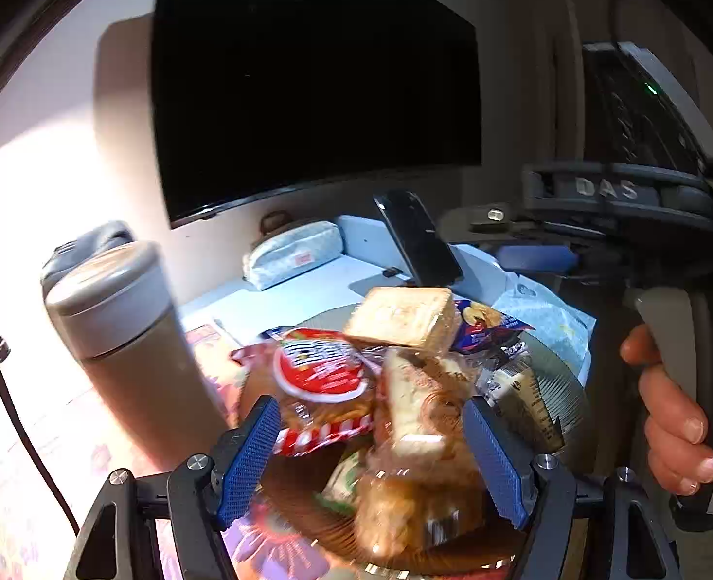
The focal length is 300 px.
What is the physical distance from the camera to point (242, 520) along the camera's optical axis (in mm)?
168

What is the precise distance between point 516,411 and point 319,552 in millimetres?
169

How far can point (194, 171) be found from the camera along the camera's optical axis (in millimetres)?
353

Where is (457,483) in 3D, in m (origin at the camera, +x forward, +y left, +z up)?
(0.126, -0.053, -0.100)

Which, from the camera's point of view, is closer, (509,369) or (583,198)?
(583,198)

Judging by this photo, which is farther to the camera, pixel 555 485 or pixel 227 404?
pixel 227 404

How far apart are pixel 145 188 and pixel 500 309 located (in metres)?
0.551

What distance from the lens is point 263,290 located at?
514 mm

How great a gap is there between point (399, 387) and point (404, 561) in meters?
0.094

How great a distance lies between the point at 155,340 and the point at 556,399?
0.281 metres

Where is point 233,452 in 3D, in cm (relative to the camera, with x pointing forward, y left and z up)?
(7.3, 3.7, -4.6)

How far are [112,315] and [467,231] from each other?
0.553 feet

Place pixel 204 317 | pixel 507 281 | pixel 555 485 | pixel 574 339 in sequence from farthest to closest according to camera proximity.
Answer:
pixel 204 317
pixel 507 281
pixel 574 339
pixel 555 485

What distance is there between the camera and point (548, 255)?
16.4 cm

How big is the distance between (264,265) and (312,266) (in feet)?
0.318

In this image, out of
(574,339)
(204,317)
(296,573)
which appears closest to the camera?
(296,573)

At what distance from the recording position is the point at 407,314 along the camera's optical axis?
0.684 feet

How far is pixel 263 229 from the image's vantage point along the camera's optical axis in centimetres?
56.4

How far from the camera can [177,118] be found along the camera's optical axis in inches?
12.03

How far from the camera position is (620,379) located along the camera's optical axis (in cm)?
80.3

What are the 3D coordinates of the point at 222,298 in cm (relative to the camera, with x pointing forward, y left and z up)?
(50.2, 24.2, -1.1)

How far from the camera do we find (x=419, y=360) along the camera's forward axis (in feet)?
0.550
